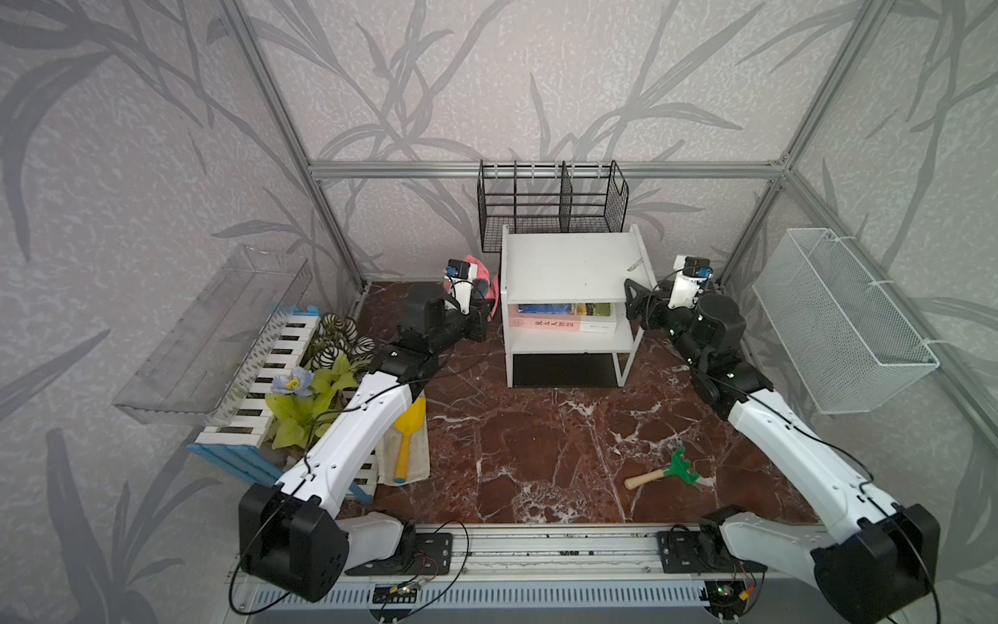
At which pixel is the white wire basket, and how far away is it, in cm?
(836, 349), 80.4 cm
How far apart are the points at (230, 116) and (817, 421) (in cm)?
141.1
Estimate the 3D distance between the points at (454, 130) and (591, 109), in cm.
32.3
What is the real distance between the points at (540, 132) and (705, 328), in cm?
62.2
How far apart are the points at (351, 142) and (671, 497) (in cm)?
110.0
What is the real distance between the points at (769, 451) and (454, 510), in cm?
61.0
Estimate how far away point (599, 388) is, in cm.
99.4
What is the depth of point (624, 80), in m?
0.835
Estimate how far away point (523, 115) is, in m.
0.886
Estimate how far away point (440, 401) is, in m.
0.969
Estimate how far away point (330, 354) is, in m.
0.723
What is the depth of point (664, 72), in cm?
82.3
